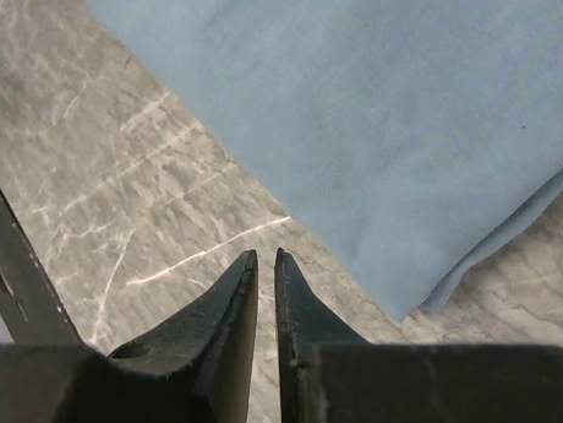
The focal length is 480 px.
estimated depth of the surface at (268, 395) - 11.8 inches
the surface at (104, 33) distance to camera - 13.4 inches
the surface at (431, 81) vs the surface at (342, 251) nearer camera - the surface at (431, 81)
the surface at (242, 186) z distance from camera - 11.1 inches
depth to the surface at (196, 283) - 12.7 inches
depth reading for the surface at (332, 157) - 9.5 inches
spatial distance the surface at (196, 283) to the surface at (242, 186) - 3.2 inches
